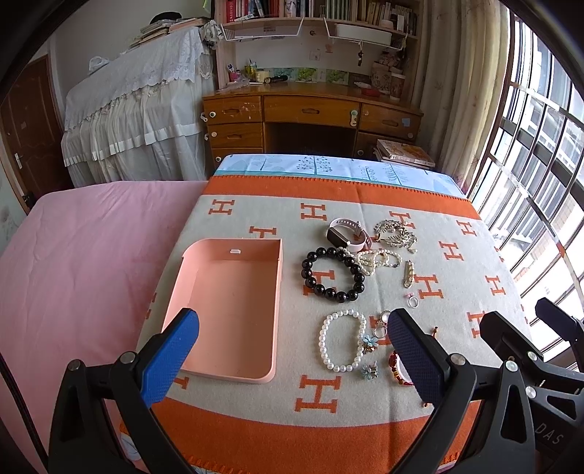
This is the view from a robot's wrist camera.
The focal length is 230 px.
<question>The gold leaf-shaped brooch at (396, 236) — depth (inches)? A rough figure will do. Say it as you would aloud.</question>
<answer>fourteen inches</answer>
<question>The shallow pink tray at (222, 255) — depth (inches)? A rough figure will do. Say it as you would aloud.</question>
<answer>twelve inches</answer>
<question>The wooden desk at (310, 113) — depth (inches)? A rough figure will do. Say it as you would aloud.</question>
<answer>thirty-nine inches</answer>
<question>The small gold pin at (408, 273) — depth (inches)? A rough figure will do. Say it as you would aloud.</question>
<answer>twelve inches</answer>
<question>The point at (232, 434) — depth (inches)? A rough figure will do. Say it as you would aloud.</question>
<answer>seven inches</answer>
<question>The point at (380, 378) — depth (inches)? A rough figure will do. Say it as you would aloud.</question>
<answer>eight inches</answer>
